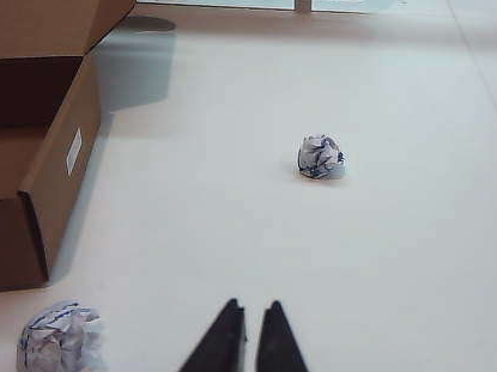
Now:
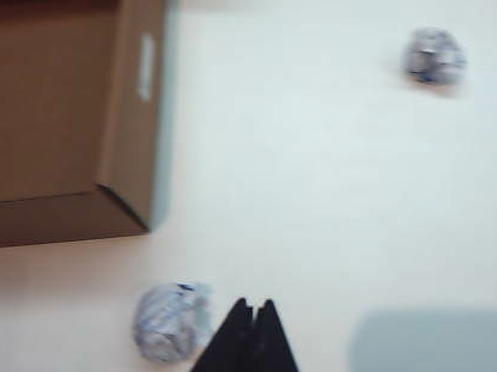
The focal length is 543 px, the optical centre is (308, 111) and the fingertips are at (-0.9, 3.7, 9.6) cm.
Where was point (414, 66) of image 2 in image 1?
[303, 162]
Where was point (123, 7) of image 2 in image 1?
[64, 103]
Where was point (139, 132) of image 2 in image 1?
[60, 189]
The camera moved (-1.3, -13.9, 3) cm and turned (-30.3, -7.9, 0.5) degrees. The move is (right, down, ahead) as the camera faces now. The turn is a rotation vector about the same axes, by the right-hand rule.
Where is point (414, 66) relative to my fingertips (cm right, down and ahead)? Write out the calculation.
In image 1: (303, 162)
Lens distortion: small
Corrected for the turn = (303, 162) rotated by (30.3, 7.9, -0.5) degrees = (383, -143)
Disparity in y = -143 - 66 = -209 px
Pixels from centre = -143 - 111 = -254 px
Depth = (focal length × move down - pixels from centre × move ahead) / disparity = (543 × (-13.9) - (-254) × 3) / (-209) = (-7547.7 - (-762)) / (-209) = -6785.7 / (-209) = 32.5 cm
Right of the camera = (x - centre x) × depth / focal length = (414 - 308) × 32.5 / 543 = 6.3 cm
Down from the camera = (y - centre y) × depth / focal length = (66 - 111) × 32.5 / 543 = -2.7 cm
Offset = (right, down, depth) - fingertips = (6.3, -2.7, 32.5) - (-0.9, 3.7, 9.6) = (7.2, -6.4, 22.9) cm
Would closing now pinch that exact spot? no
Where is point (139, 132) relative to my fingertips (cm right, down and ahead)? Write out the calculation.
In image 1: (60, 189)
Lens distortion: small
Corrected for the turn = (60, 189) rotated by (30.3, 7.9, -0.5) degrees = (134, -105)
Disparity in y = -105 - 132 = -237 px
Pixels from centre = -105 - 111 = -216 px
Depth = (focal length × move down - pixels from centre × move ahead) / disparity = (543 × (-13.9) - (-216) × 3) / (-237) = (-7547.7 - (-648)) / (-237) = -6899.7 / (-237) = 29.1 cm
Right of the camera = (x - centre x) × depth / focal length = (139 - 308) × 29.1 / 543 = -9.1 cm
Down from the camera = (y - centre y) × depth / focal length = (132 - 111) × 29.1 / 543 = 1.1 cm
Offset = (right, down, depth) - fingertips = (-9.1, 1.1, 29.1) - (-0.9, 3.7, 9.6) = (-8.2, -2.6, 19.5) cm
Would closing now pinch that exact spot? no
